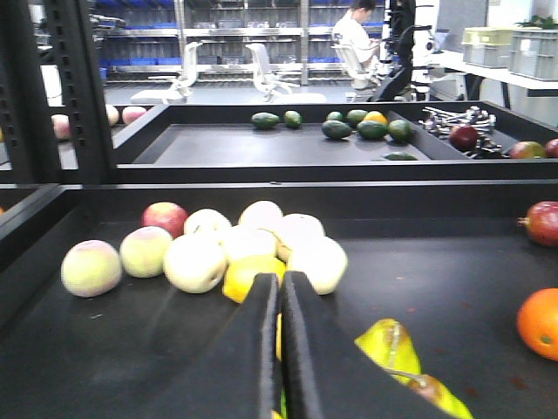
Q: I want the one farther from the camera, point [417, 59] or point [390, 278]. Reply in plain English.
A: The more distant is point [417, 59].
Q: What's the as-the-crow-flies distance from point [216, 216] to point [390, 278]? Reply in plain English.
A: Estimated: 11.4 in.
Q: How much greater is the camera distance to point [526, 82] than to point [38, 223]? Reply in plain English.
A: Something like 54.2 in.
